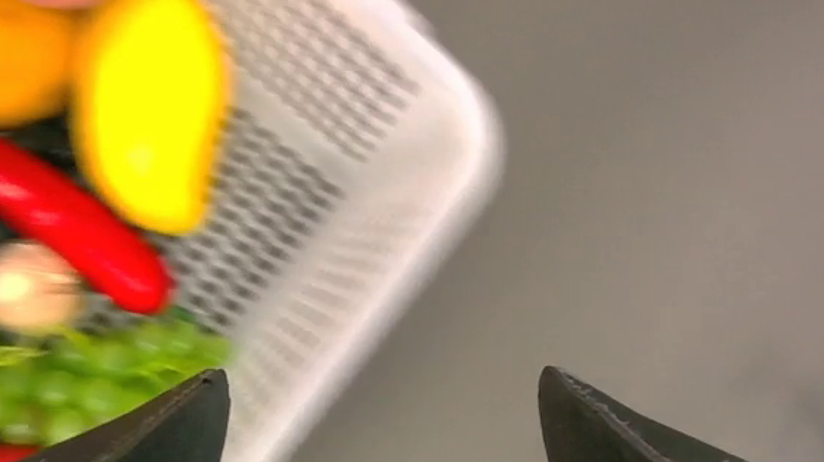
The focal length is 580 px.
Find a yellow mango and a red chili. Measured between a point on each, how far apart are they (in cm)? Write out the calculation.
Yellow mango: at (149, 101), depth ~ 24.9 cm
Red chili: at (39, 211), depth ~ 24.7 cm
Offset across the image ~ 6.8 cm
Depth offset = 24.9 - 24.7 = 0.2 cm
Total distance = sqrt(offset across the image**2 + depth offset**2) = sqrt(6.8**2 + 0.2**2) = 6.8 cm
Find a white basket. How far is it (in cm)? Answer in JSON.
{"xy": [371, 174], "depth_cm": 28.4}
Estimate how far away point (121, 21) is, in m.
0.244
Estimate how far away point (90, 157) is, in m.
0.250
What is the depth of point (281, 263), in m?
0.316
